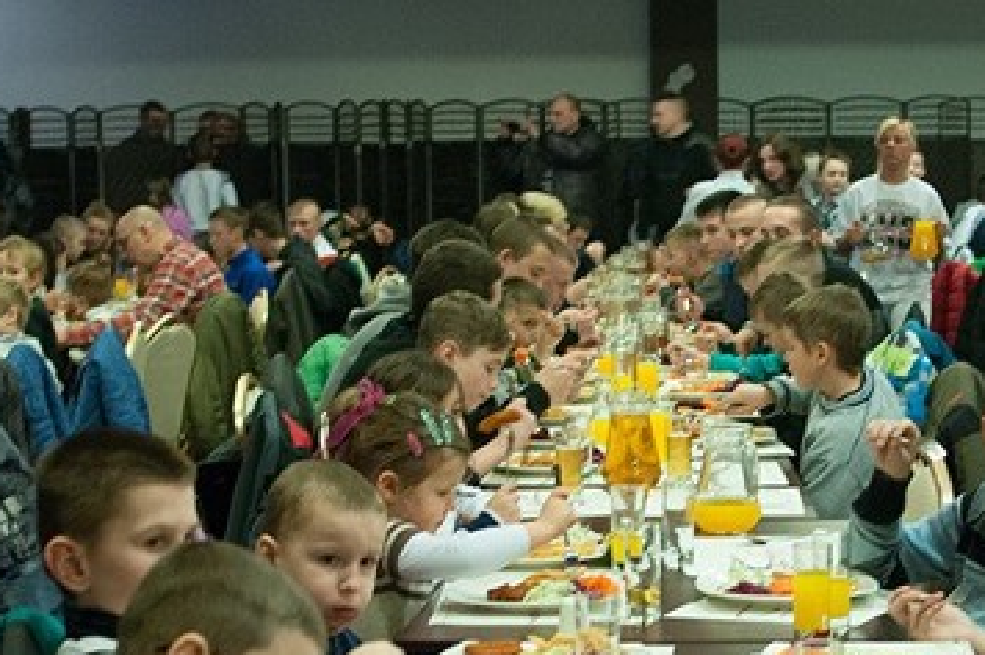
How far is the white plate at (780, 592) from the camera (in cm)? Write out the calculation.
Edges: (700, 595), (878, 584)
Real span ≈ 29.1 cm
Span in pixels = √((878 - 700)² + (595 - 584)²) = 178 px
Focal length ≈ 2320 px
Distance = focal length × real span / span in pixels = 2320 × 29.1 / 178 = 379.3 cm
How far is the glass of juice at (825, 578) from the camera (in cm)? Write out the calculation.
Edges: (821, 531), (821, 636)
Real span ≈ 14.9 cm
Span in pixels = 636 - 531 = 105 px
Distance = focal length × real span / span in pixels = 2320 × 14.9 / 105 = 329.2 cm
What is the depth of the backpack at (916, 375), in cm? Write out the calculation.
Edges: (870, 350), (928, 419)
Real span ≈ 25.5 cm
Span in pixels = √((928 - 870)² + (419 - 350)²) = 90 px
Distance = focal length × real span / span in pixels = 2320 × 25.5 / 90 = 657.3 cm
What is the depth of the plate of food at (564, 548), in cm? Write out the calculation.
Edges: (507, 567), (608, 558)
Real span ≈ 18.5 cm
Span in pixels = √((608 - 507)² + (567 - 558)²) = 101 px
Distance = focal length × real span / span in pixels = 2320 × 18.5 / 101 = 425.0 cm
